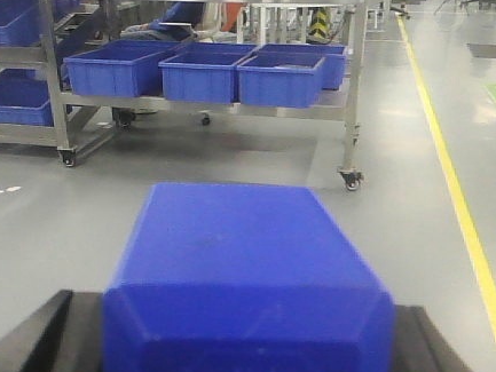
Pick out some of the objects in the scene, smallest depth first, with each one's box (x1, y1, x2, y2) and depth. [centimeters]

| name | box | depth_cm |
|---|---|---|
| blue plastic bin | [238, 53, 326, 108] | 243.7 |
| blue plastic bin | [159, 52, 246, 103] | 250.8 |
| blue plastic bin | [258, 43, 346, 90] | 278.4 |
| blue plastic bin | [178, 42, 257, 55] | 296.8 |

